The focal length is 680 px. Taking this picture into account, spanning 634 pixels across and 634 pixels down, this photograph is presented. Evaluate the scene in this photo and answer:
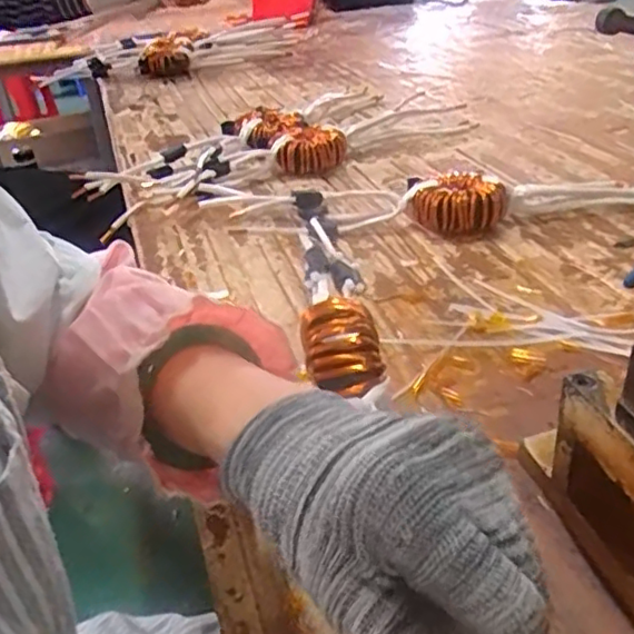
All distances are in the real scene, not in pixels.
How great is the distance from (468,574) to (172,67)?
4.089 feet

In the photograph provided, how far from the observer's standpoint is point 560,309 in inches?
20.62

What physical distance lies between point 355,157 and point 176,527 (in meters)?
0.773

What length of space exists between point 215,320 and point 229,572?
0.129 metres

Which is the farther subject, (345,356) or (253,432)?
(345,356)

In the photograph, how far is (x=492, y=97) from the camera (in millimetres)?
1052

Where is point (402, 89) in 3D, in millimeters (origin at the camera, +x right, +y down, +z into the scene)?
(141, -376, 1120)

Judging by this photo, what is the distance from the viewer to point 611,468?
30.4cm

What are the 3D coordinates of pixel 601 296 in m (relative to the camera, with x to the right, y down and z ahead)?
(0.226, -0.016, 0.538)

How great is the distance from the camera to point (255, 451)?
0.238 metres

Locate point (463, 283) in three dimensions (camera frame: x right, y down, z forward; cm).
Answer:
(12.3, -2.9, 56.9)

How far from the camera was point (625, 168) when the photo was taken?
0.755 metres

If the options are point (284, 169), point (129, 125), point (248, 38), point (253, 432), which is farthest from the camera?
point (248, 38)

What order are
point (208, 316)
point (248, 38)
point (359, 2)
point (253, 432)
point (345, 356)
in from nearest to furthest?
1. point (253, 432)
2. point (208, 316)
3. point (345, 356)
4. point (248, 38)
5. point (359, 2)

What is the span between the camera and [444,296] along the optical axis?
1.819 ft

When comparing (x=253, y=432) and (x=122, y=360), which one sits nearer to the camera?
(x=253, y=432)

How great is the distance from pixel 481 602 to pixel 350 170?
690 millimetres

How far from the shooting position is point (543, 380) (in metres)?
0.459

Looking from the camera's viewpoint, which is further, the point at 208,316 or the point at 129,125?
the point at 129,125

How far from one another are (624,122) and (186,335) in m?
0.755

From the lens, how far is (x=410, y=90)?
1106 millimetres

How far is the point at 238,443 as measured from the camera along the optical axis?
243mm

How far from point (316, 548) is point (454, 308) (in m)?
0.357
